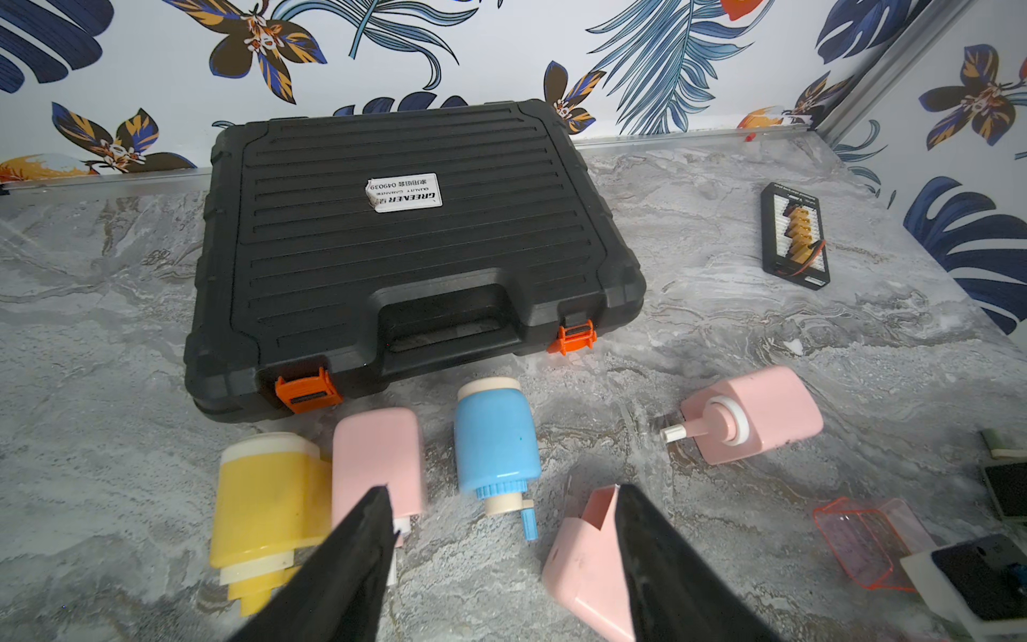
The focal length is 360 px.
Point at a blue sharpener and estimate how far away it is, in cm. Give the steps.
Pixel: (497, 444)
Endpoints: (456, 465), (539, 456)
Apparent size = √((539 − 456)² + (465 − 456)²) = 83 px
Actual size ≈ 5.5 cm
Distance from the camera = focal length × actual size / apparent size = 360 × 5.5 / 83 = 23.9 cm
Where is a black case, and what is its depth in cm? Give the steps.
Pixel: (399, 250)
Endpoints: (195, 276), (624, 240)
Apparent size = √((624 − 195)² + (276 − 240)²) = 431 px
Actual size ≈ 35.5 cm
Distance from the camera = focal length × actual size / apparent size = 360 × 35.5 / 431 = 29.7 cm
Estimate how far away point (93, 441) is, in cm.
27.9
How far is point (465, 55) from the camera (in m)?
0.417
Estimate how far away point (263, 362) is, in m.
0.245
